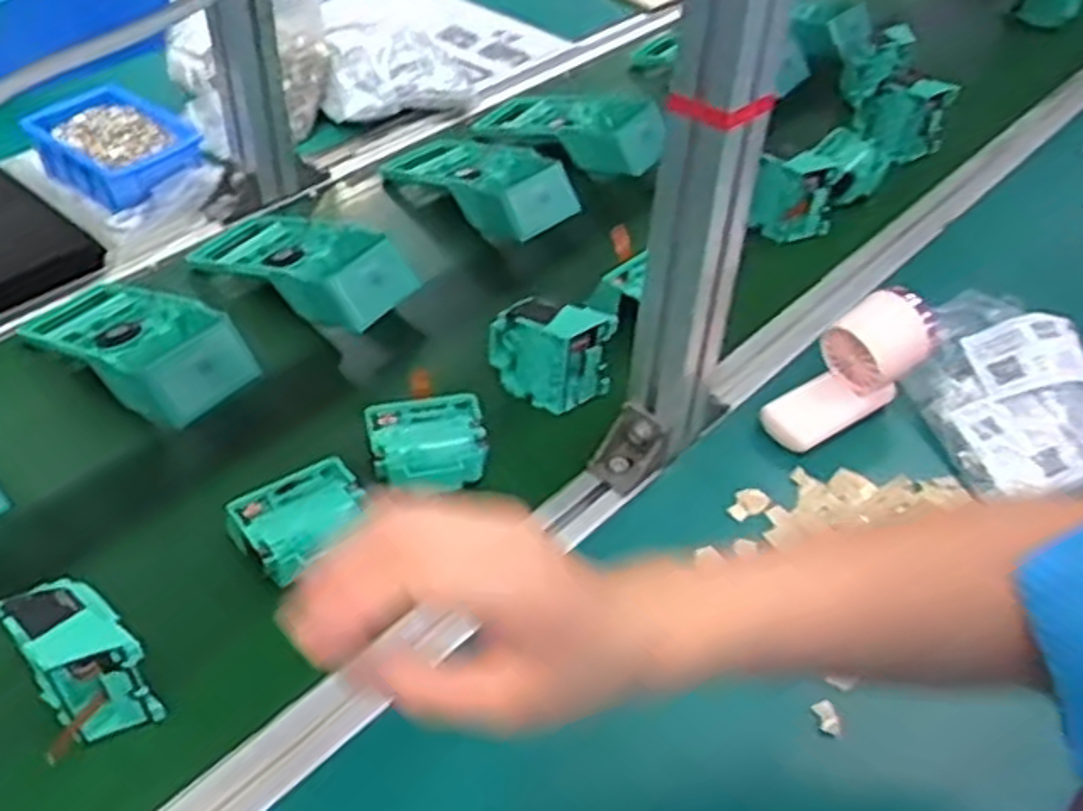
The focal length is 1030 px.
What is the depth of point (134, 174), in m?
0.878
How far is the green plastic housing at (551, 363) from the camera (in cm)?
73.9
